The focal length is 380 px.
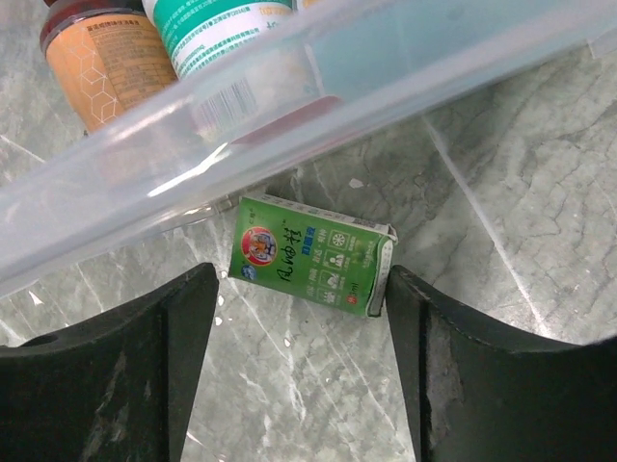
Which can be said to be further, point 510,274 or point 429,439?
point 510,274

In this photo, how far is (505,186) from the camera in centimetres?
13.5

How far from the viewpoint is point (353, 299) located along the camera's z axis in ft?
0.446

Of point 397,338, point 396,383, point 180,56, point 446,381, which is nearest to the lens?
point 446,381

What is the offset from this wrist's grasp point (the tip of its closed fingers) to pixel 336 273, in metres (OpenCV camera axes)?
(0.011, -0.001, -0.015)

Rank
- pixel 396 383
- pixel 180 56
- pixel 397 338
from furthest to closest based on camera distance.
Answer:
1. pixel 396 383
2. pixel 397 338
3. pixel 180 56

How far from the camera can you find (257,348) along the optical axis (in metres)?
0.178

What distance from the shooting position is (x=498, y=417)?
62 mm

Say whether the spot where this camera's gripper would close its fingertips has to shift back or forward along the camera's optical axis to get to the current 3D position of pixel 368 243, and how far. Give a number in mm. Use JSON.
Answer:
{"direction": "back", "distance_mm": 19}

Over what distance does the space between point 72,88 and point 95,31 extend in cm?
2.0

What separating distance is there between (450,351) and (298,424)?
125mm

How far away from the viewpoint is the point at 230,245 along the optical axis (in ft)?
0.560

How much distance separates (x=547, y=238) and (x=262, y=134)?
0.347 feet

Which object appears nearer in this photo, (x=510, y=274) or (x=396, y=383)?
(x=510, y=274)

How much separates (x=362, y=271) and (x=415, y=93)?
64mm

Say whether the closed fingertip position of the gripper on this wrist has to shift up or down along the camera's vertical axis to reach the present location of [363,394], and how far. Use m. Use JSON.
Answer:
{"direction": "down", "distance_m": 0.057}

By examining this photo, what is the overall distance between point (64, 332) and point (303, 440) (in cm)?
13.5

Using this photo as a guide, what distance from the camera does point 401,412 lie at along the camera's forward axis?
0.164m

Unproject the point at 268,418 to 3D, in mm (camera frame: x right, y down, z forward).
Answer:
(-23, 93, 184)

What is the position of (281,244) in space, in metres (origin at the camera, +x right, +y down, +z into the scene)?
(-0.012, 0.006, 0.137)

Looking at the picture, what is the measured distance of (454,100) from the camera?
5.27 inches

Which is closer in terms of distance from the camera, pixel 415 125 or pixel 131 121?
pixel 131 121

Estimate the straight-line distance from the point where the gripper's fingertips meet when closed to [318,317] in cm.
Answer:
2.8

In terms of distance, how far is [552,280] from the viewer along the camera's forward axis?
13.7 centimetres

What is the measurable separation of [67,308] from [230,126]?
0.167 meters

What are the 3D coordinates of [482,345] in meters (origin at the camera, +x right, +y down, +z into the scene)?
(0.031, 0.022, 0.070)

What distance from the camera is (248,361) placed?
0.593 ft
